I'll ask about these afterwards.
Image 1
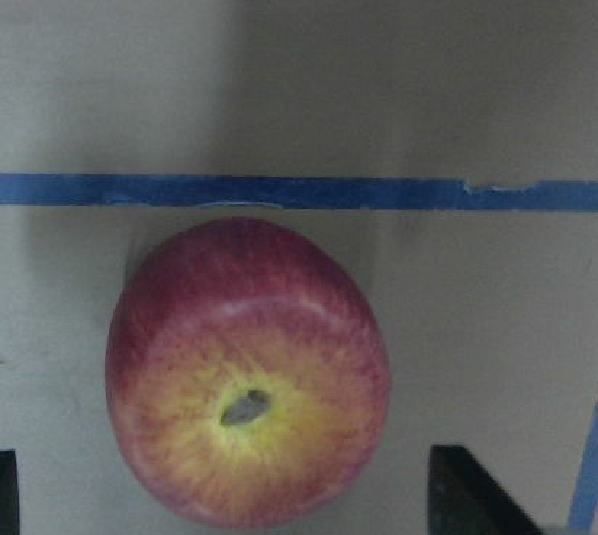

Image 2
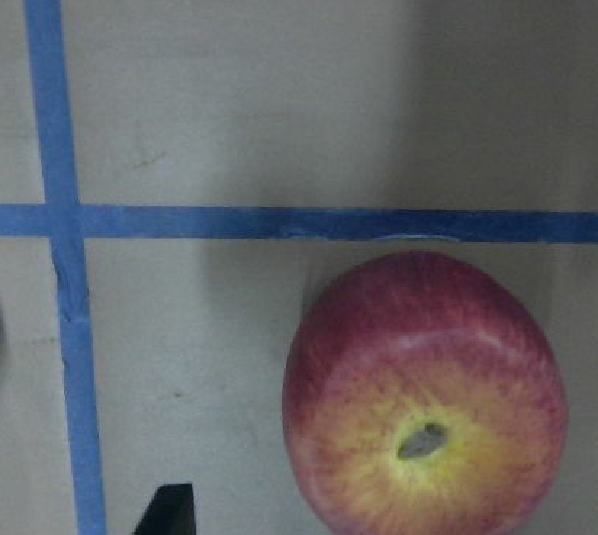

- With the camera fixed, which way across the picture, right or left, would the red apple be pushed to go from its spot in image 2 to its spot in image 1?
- left
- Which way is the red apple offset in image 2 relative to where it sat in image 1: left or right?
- right
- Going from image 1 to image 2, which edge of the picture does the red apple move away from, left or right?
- left
